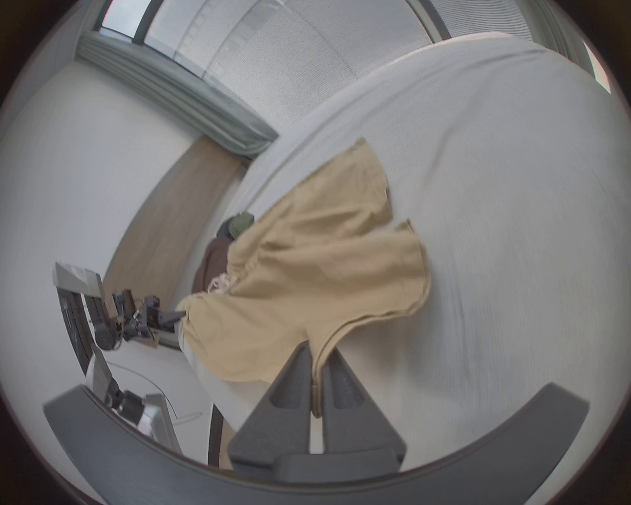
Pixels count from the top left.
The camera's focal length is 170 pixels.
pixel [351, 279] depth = 17.7 cm
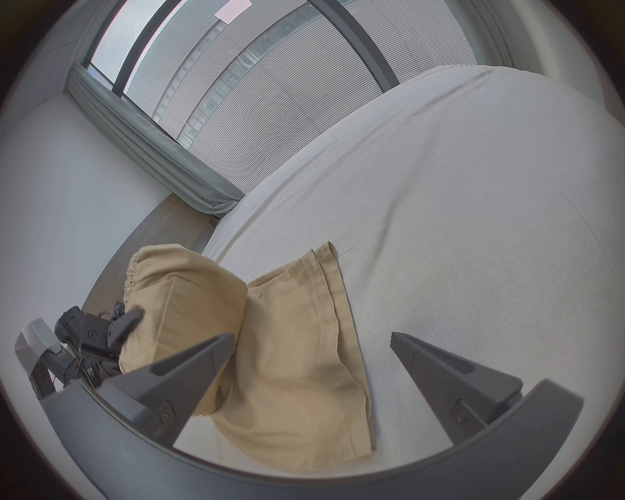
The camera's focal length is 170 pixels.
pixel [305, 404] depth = 13.2 cm
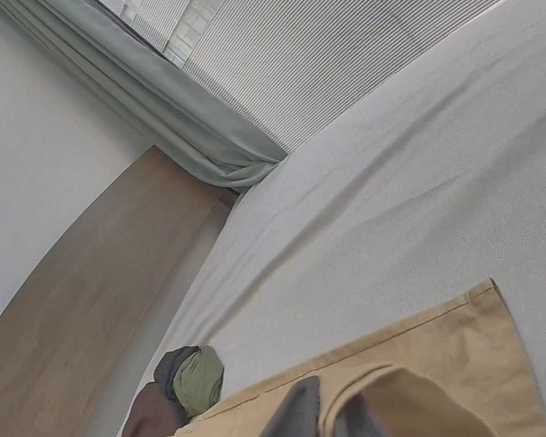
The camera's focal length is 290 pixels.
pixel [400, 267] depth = 27.6 cm
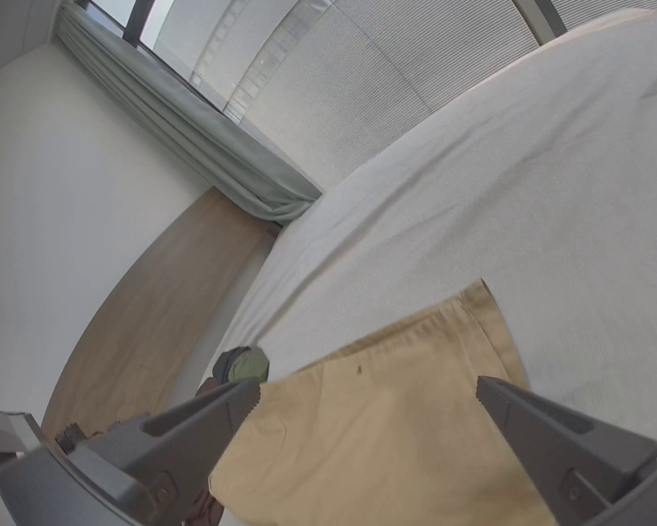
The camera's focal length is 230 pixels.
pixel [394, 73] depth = 78.2 cm
